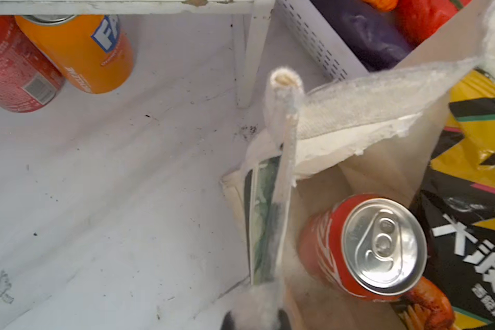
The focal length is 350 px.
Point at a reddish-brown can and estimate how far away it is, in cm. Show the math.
Pixel: (377, 248)
Edges: (342, 291), (393, 200)
Size in the image = √((393 − 342)² + (291 − 200)²) = 104 px
Real size ≈ 6.3 cm
Depth = focal length × real size ÷ size in the image = 350 × 6.3 ÷ 104 = 21.2 cm
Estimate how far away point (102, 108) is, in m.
0.340
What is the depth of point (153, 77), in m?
0.354
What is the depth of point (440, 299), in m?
0.229
